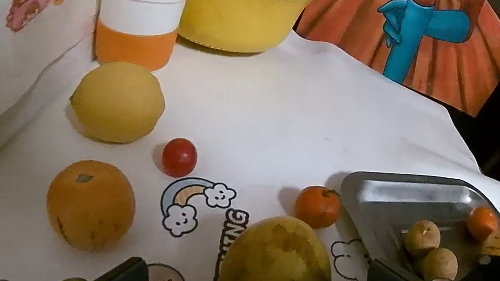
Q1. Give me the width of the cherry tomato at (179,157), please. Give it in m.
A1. 0.025 m

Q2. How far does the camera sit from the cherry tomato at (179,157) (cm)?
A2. 21.6 cm

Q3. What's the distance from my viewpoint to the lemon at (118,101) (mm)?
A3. 199 mm

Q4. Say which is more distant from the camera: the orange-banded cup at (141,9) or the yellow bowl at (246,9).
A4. The yellow bowl

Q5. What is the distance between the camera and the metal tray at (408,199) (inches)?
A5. 11.3 in

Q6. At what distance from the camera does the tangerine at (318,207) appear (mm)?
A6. 220 mm

